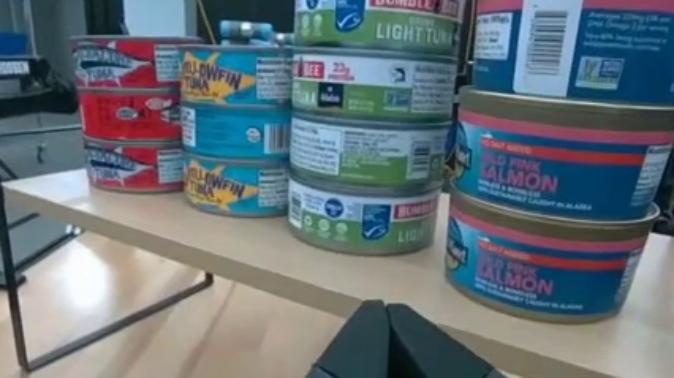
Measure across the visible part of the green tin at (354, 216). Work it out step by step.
Actual size ≈ 7.8 cm
Endpoints: (288, 211), (436, 223)
Size in pixels = √((436 - 288)² + (223 - 211)²) = 148 px
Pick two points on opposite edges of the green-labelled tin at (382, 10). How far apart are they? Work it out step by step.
Actual size ≈ 7.6 cm
Endpoints: (296, 5), (460, 16)
Size in pixels = √((460 - 296)² + (16 - 5)²) = 164 px
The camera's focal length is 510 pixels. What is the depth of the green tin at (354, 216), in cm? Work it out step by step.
Distance = focal length · actual size / size in pixels = 510 · 7.8 / 148 = 26.9 cm
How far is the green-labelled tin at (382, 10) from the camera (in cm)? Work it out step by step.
Distance = focal length · actual size / size in pixels = 510 · 7.6 / 164 = 23.6 cm
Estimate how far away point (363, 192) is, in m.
0.24
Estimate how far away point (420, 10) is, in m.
0.22
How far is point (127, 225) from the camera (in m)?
0.28
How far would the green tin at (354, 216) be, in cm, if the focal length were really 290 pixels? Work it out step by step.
Distance = focal length · actual size / size in pixels = 290 · 7.8 / 148 = 15.3 cm
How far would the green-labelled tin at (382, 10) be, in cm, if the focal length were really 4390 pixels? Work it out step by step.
Distance = focal length · actual size / size in pixels = 4390 · 7.6 / 164 = 203.4 cm
